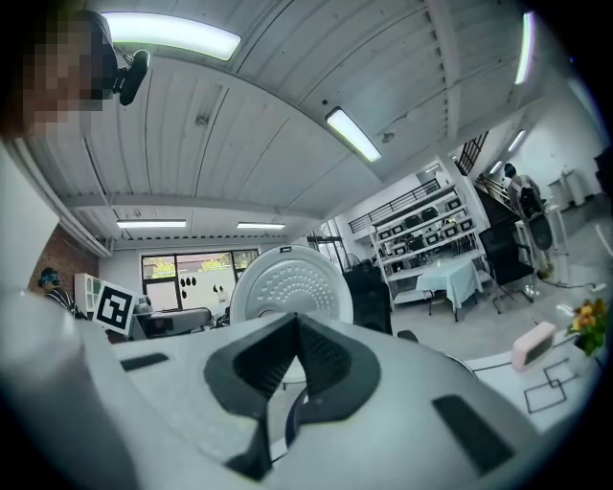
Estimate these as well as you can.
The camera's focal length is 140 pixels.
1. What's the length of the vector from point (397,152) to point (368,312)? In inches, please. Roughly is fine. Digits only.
116
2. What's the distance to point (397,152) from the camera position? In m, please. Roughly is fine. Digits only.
2.20
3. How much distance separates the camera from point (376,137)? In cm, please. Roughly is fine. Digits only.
180
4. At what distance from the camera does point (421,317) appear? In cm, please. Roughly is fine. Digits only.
172
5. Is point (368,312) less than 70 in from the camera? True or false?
true
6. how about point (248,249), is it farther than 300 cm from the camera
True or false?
true
